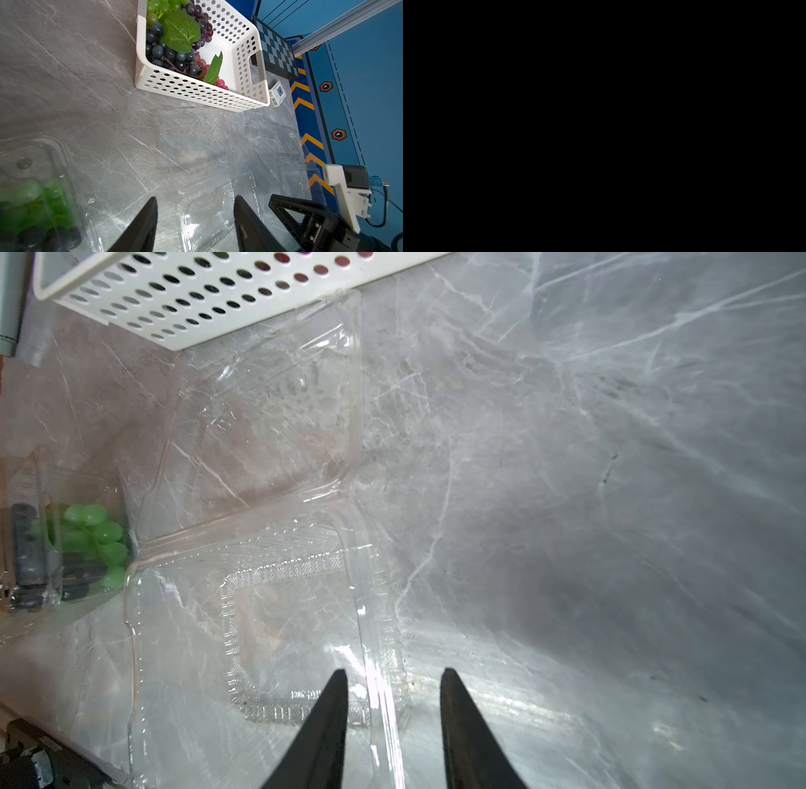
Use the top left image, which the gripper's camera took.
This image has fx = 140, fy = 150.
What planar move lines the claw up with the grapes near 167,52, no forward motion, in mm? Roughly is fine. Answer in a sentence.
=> Pointing the fingers straight at the grapes near 167,52 calls for a shift of 46 millimetres left and 81 millimetres up.
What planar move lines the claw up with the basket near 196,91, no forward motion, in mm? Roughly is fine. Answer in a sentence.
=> Pointing the fingers straight at the basket near 196,91 calls for a shift of 1 millimetre left and 23 millimetres up.
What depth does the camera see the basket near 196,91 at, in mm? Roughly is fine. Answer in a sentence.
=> The z-distance from the camera to the basket near 196,91 is 252 millimetres.
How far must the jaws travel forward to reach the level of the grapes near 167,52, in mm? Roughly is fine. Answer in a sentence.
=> Moving straight along its axis, the tool tip reaches the level of the grapes near 167,52 after 186 millimetres.
